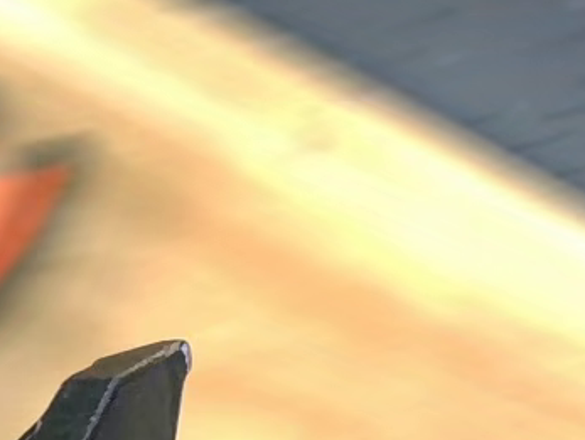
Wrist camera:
How far does the camera sit from pixel 442,284? Report lengths in cm. No need to be exact. Leave out the unit. Answer: 27
depth from camera for pixel 145,24
Report lengths in cm. No need to be exact. Leave out the unit. Answer: 28
Say the depth of pixel 98,98. Report lengths in cm. No need to be exact. Leave out the unit. Answer: 25
Can you tell how far pixel 93,22 is from the camera? Report lengths in cm. No need to be exact. Leave out the unit. Answer: 27
What is the distance between the camera and pixel 338,430? Report lengths in cm. No need to be exact. Leave out the unit. Answer: 22
Calculate the distance from pixel 98,98 to pixel 145,24. Report lengths in cm. No need to be exact. Leave out the unit. Answer: 5
